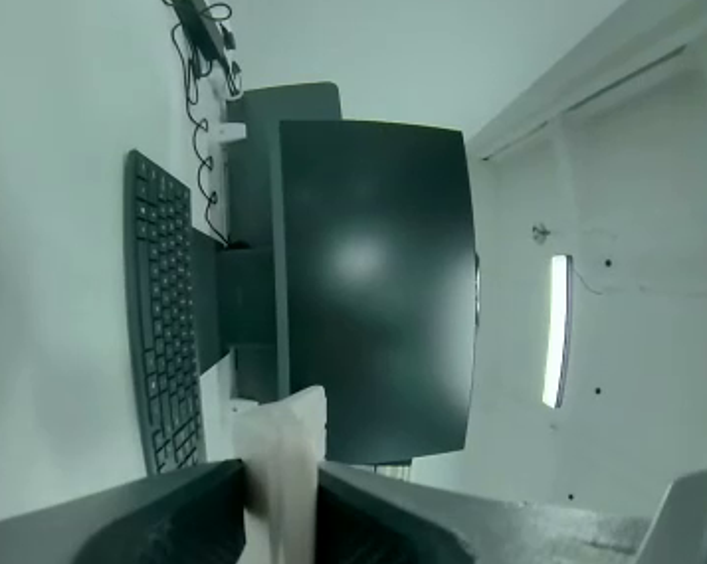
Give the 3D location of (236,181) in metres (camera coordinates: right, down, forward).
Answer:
(-0.216, -0.202, 0.537)

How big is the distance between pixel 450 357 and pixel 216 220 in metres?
0.45

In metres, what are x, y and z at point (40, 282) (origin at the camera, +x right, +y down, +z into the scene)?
(-0.178, -0.005, 0.113)

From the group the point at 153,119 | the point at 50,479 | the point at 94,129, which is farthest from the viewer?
the point at 153,119

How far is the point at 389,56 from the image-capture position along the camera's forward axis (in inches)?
57.03

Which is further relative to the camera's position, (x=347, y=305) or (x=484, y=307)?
(x=484, y=307)

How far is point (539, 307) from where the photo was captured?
281.8 cm

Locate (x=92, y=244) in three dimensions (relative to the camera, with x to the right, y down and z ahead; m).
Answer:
(-0.187, -0.033, 0.164)

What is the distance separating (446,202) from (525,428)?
3.17 metres

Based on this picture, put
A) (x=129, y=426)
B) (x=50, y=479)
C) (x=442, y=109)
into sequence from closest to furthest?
1. (x=50, y=479)
2. (x=129, y=426)
3. (x=442, y=109)

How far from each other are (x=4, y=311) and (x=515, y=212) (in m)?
3.61

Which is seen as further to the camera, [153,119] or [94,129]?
[153,119]

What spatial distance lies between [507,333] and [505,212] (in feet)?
4.06

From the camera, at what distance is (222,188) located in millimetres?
527

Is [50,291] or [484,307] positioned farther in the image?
[484,307]

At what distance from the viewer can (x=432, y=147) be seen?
46.6cm

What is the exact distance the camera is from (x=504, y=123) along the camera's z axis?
2441 millimetres

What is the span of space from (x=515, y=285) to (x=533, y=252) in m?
0.38

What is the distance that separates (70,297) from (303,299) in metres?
0.29

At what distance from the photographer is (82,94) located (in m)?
0.14

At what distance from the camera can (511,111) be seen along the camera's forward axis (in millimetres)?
2239

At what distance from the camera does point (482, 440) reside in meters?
2.90

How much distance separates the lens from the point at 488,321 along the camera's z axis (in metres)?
3.12
